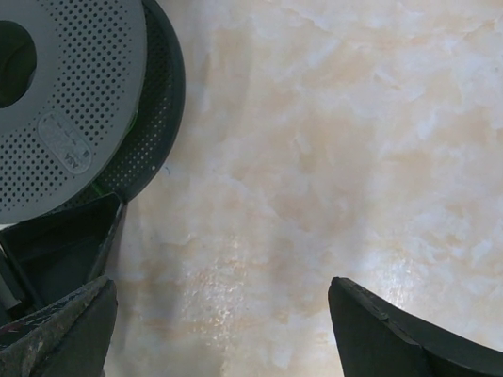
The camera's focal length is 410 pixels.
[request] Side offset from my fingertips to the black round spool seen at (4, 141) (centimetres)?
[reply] Left by 13.8 cm
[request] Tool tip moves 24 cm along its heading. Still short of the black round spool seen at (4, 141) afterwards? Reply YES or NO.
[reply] NO
